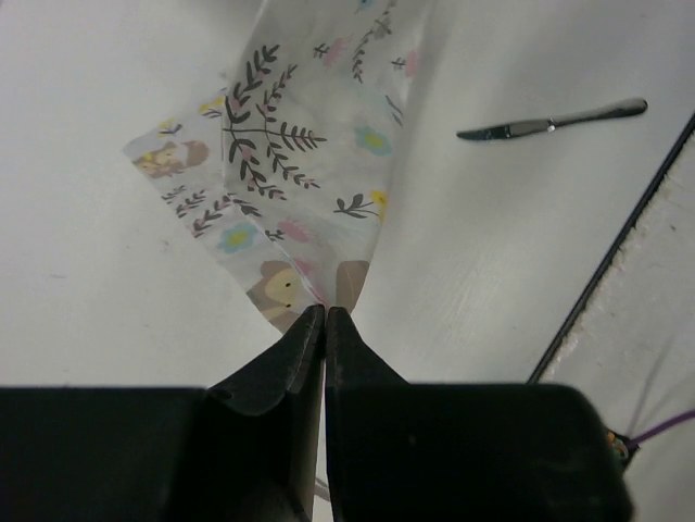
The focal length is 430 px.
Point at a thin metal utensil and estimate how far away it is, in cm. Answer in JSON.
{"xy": [631, 108], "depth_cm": 41.9}
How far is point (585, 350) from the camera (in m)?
0.44
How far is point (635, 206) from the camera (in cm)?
42.7
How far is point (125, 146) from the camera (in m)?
0.46
